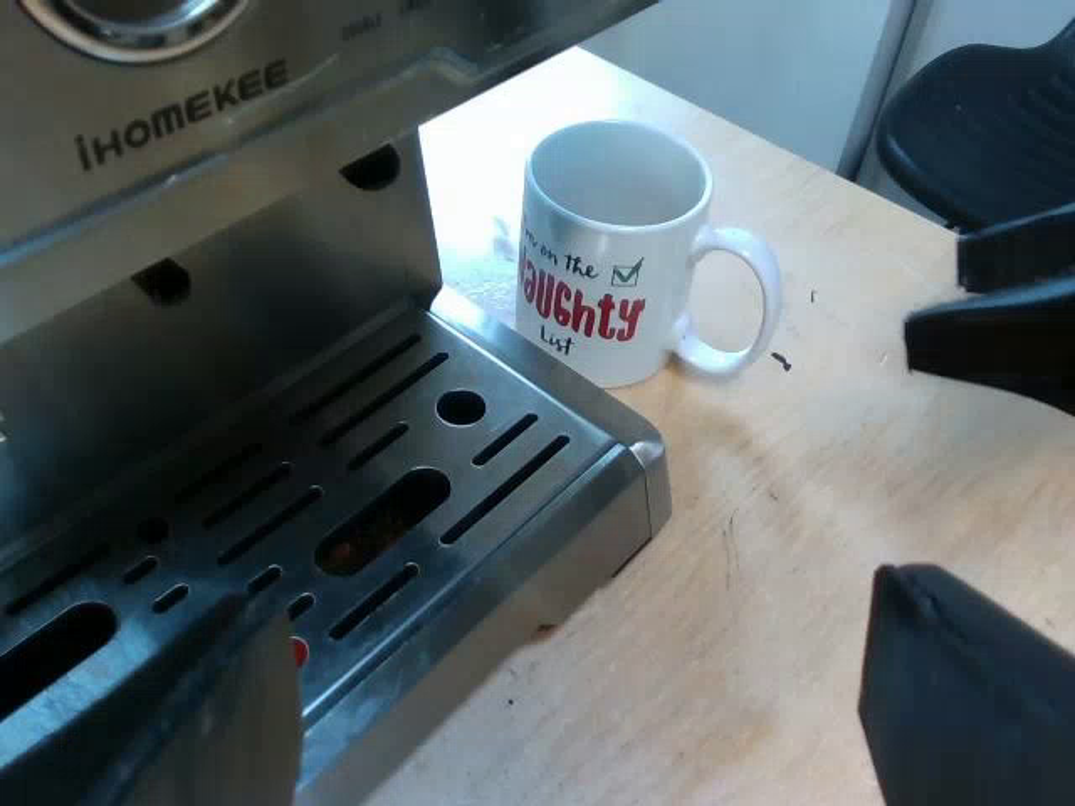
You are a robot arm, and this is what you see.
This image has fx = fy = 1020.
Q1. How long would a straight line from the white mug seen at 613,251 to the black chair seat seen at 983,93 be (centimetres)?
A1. 80.6 centimetres

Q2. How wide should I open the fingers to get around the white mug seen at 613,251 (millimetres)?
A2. 110 millimetres

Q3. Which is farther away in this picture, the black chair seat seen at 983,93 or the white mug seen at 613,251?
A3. The black chair seat

